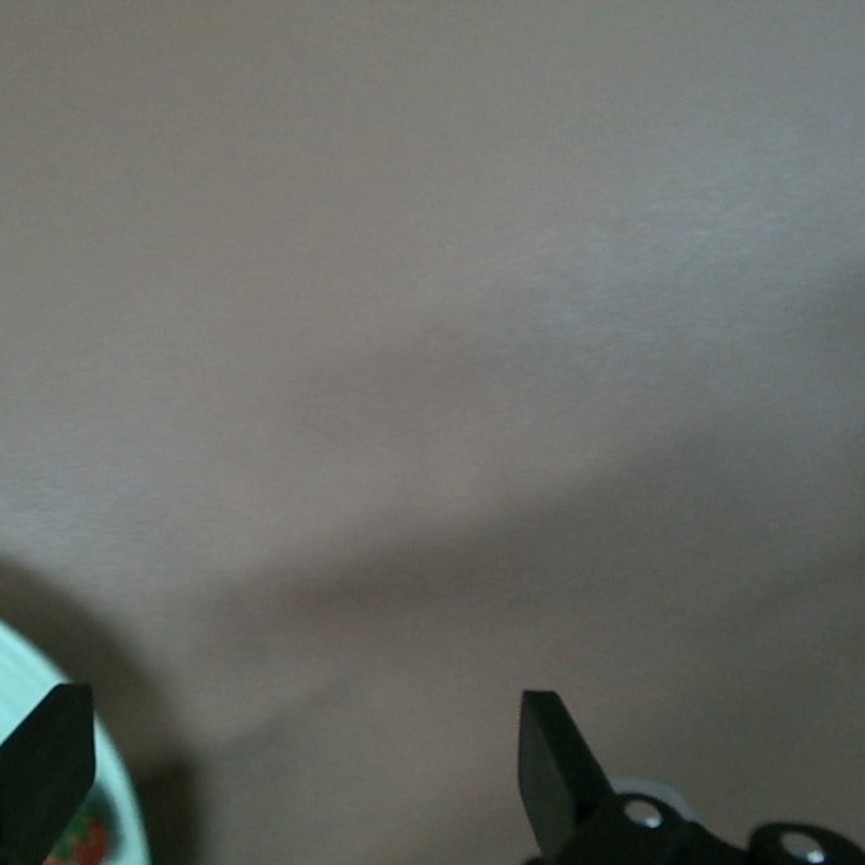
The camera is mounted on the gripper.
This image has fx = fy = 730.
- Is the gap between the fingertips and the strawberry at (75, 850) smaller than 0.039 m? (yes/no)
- no
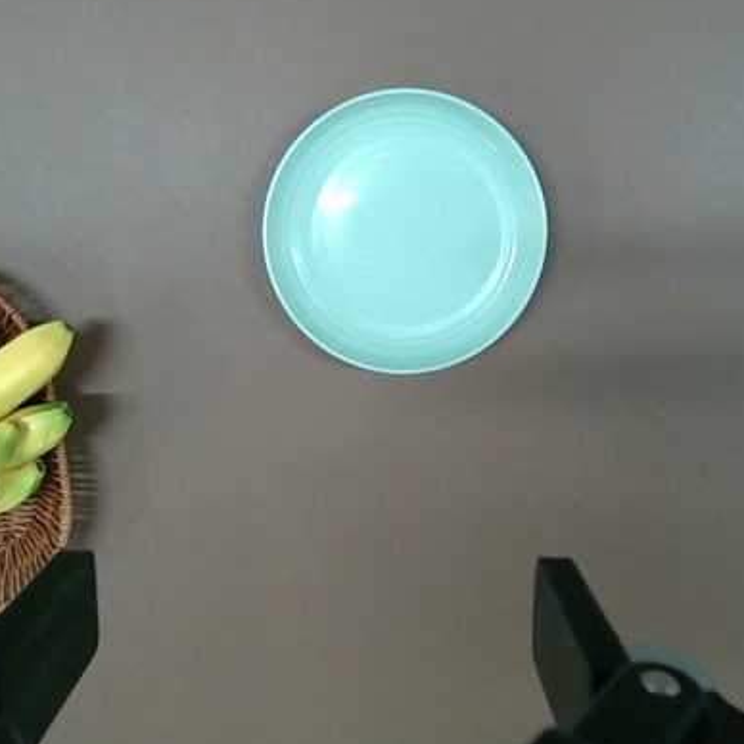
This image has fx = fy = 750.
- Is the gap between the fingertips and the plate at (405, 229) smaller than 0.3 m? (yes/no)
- no
